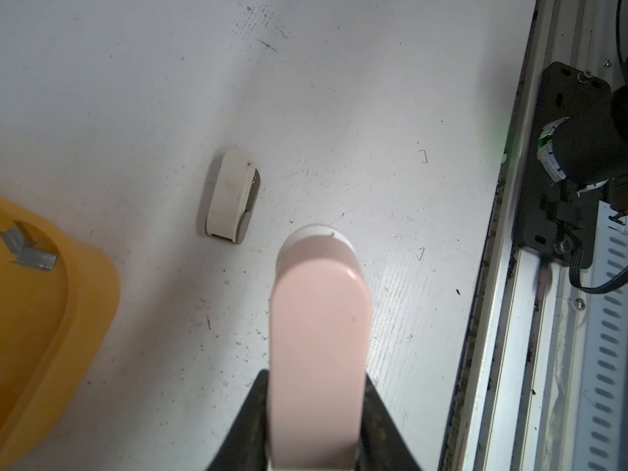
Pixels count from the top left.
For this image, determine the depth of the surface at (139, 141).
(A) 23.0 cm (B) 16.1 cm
(A) 23.0 cm
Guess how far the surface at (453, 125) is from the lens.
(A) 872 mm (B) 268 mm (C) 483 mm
(B) 268 mm
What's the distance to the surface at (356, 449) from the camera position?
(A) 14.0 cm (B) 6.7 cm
(B) 6.7 cm
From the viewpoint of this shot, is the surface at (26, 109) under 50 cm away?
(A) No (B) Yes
(B) Yes
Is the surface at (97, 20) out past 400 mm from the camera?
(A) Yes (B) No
(B) No
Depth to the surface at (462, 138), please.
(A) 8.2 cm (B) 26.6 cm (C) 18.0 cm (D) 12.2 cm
(B) 26.6 cm
